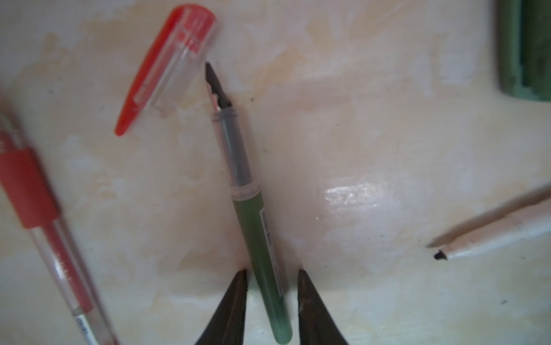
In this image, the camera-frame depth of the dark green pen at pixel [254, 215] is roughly 0.076 metres.
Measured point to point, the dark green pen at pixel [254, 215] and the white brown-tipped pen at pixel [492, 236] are 0.100 metres apart.
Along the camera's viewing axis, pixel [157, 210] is 0.087 metres out.
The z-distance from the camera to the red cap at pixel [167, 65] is 0.069 metres.
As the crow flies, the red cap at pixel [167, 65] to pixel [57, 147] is 0.058 metres.
